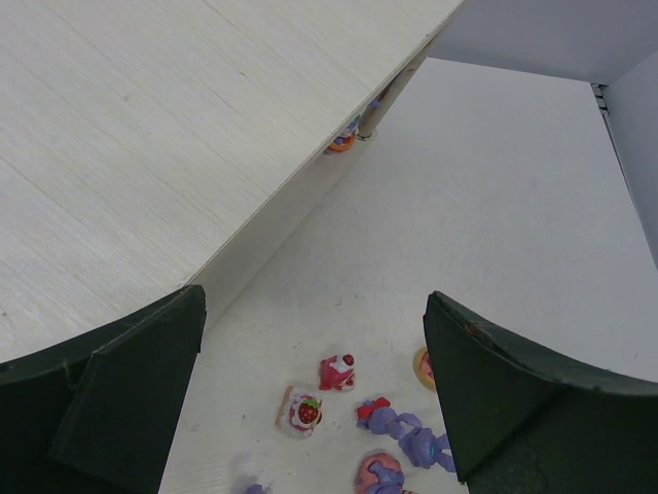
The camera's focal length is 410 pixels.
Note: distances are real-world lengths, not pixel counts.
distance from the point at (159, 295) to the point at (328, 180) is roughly 38.7 cm
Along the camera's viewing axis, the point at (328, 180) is 51.0 cm out.
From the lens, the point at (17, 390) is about 6.1 cm away.
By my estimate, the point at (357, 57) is 20.4 cm from the camera.
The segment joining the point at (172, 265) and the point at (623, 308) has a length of 78.3 cm.
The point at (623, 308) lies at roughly 68.3 cm from the camera.
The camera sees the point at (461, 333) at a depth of 10.7 cm.
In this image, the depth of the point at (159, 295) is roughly 14.3 cm.
